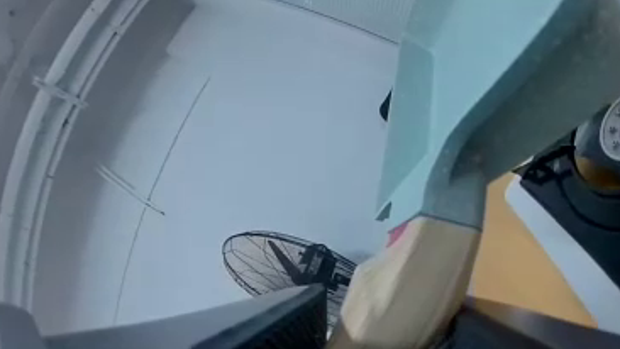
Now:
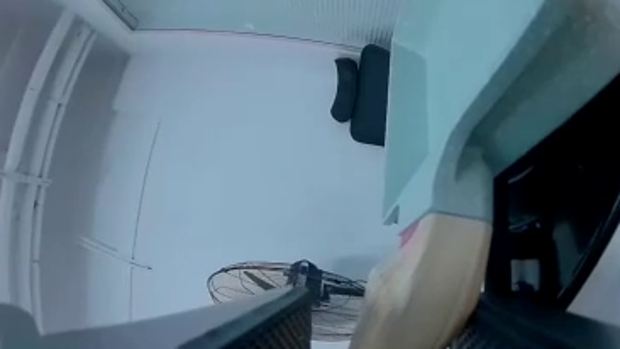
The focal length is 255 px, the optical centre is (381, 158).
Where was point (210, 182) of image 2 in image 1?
[245, 146]
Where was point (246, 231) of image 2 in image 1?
[269, 201]
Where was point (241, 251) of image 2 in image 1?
[262, 220]
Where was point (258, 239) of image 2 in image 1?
[279, 212]
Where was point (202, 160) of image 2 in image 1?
[241, 123]
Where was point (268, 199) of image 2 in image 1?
[298, 175]
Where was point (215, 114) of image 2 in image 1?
[265, 82]
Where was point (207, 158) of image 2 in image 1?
[247, 122]
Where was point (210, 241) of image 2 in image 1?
[231, 203]
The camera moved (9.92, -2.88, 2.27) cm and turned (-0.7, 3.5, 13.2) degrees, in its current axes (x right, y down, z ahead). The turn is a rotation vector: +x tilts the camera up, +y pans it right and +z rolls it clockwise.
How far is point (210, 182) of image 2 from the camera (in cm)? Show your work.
Same point in image 1: (245, 146)
Lens distortion: too large to triangulate
Depth ≈ 119.1 cm
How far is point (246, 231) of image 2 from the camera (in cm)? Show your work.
Same point in image 1: (269, 201)
Lens distortion: too large to triangulate
Depth ≈ 117.3 cm
